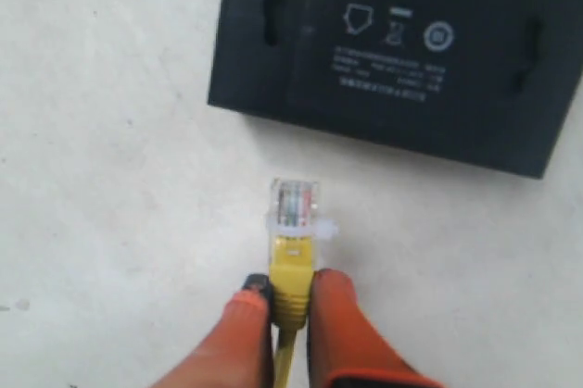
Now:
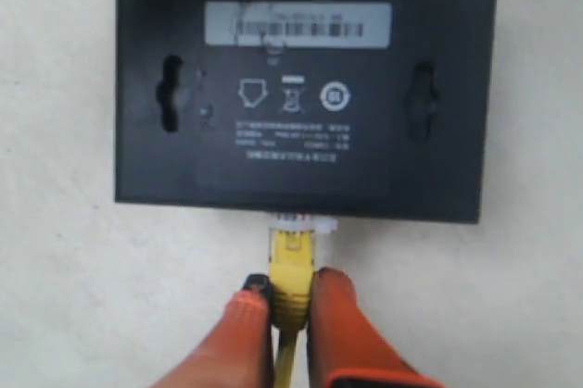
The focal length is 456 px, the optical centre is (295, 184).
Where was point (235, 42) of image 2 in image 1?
out of view
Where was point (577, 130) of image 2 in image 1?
out of view
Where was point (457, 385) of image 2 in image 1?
[502, 385]
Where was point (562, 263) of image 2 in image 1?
out of view
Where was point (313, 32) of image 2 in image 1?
out of view
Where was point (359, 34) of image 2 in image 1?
out of view
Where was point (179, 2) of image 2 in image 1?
out of view
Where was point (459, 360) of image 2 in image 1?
[510, 358]
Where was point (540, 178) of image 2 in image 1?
out of view
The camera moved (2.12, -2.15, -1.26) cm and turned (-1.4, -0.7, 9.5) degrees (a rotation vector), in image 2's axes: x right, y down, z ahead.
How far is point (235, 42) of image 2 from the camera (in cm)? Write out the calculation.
Match in image 1: out of view, so can't triangulate
Estimated depth ≈ 9.6 cm
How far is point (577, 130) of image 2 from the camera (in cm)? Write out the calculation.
Match in image 1: out of view, so can't triangulate
Estimated depth ≈ 13.1 cm
